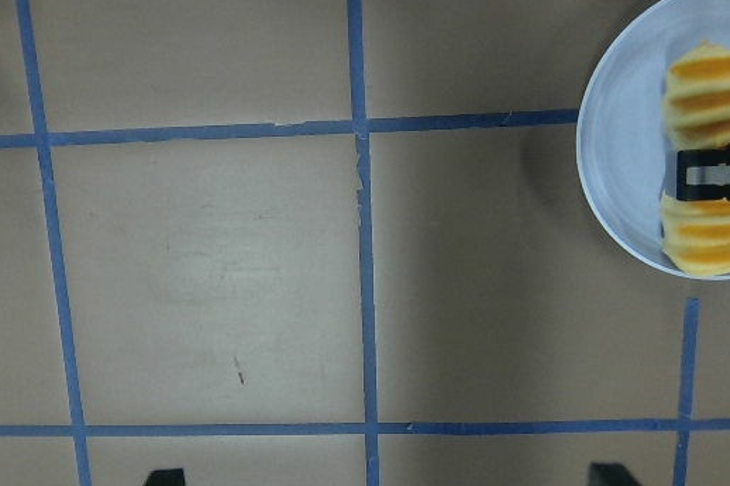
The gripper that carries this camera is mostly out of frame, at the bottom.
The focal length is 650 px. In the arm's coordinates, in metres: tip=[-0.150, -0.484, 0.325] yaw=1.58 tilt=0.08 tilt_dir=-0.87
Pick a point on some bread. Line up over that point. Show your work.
Bread: at (712, 81)
Where the gripper would land: (379, 248)
Offset right in the picture ≈ 0.210 m
Offset up in the picture ≈ 0.114 m
Picture right, in the arm's axes = (cos(yaw), sin(yaw)) = (cos(1.58), sin(1.58)) = (-0.009, 1.000)
Picture up, in the arm's axes = (-sin(yaw), cos(yaw)) = (-1.000, -0.009)
Move = offset right × picture right + offset up × picture up = 0.210 × (-0.009, 1.000) + 0.114 × (-1.000, -0.009) = (-0.116, 0.209) m
New position = tip + move = (-0.150, -0.484) + (-0.116, 0.209) = (-0.266, -0.275) m
Distance to move = √((-0.116)² + 0.209²) = 0.239 m
Lined up before the move (within 0.02 m)? 0.239 ≥ 0.02, so no
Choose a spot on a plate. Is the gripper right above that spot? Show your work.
Plate: at (617, 142)
Where the gripper would land: (379, 248)
Offset right in the picture ≈ 0.167 m
Offset up in the picture ≈ 0.075 m
Picture right, in the arm's axes = (cos(yaw), sin(yaw)) = (cos(1.58), sin(1.58)) = (-0.009, 1.000)
Picture up, in the arm's axes = (-sin(yaw), cos(yaw)) = (-1.000, -0.009)
Move = offset right × picture right + offset up × picture up = 0.167 × (-0.009, 1.000) + 0.075 × (-1.000, -0.009) = (-0.077, 0.166) m
New position = tip + move = (-0.150, -0.484) + (-0.077, 0.166) = (-0.227, -0.318) m
Distance to move = √((-0.077)² + 0.166²) = 0.183 m
Lined up (within 0.02 m)? 0.183 ≥ 0.02, so no
